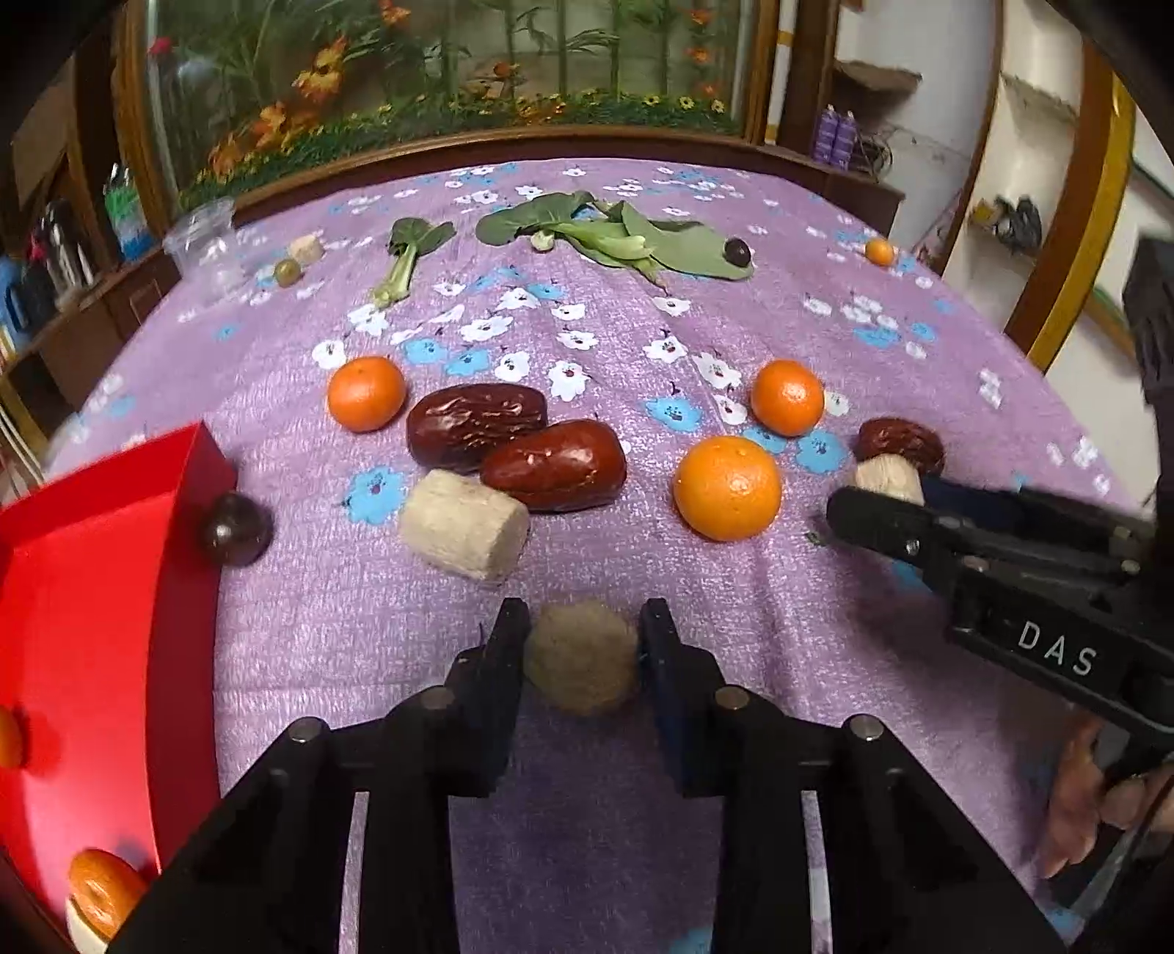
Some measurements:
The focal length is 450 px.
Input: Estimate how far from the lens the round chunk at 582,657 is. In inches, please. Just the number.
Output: 4.1
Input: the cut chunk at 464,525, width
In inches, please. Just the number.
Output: 1.5
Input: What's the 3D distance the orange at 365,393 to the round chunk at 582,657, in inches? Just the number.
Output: 5.1
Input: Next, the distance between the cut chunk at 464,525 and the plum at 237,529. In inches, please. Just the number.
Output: 3.6
